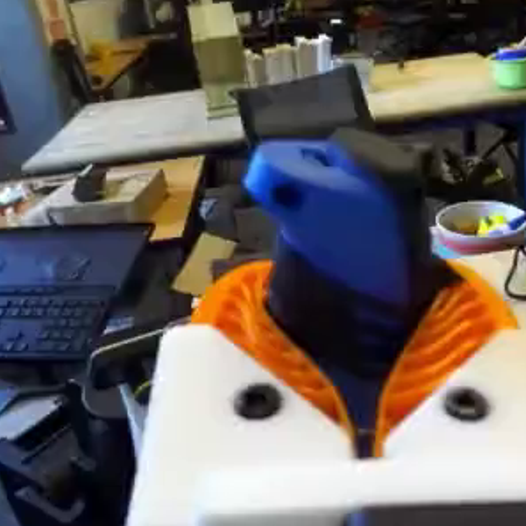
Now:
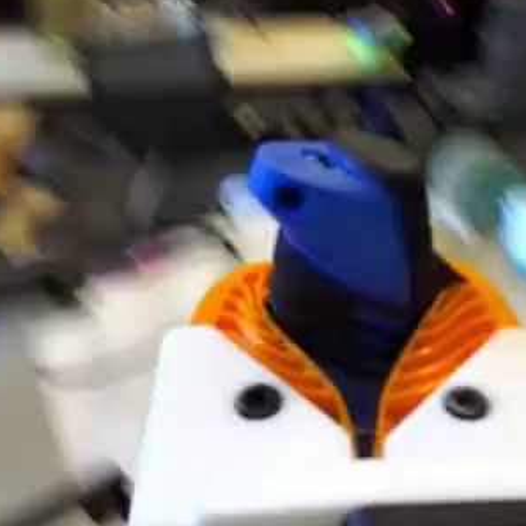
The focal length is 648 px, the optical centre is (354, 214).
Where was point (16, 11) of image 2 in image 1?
[190, 74]
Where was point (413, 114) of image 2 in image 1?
out of view
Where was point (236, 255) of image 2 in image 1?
hidden
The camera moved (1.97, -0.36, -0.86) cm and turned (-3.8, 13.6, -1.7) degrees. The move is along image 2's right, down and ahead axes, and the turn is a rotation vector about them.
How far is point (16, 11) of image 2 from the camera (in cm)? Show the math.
In image 1: (190, 74)
Lens distortion: small
Without the rotation = (190, 74) rotated by (3.8, -13.6, 1.7) degrees = (13, 4)
Parallax in y = 4 - 11 = -7 px, too small to triangulate
Depth ~ 327.2 cm
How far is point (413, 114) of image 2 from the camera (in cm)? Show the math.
In image 1: out of view, so can't triangulate
Depth ~ 341.8 cm
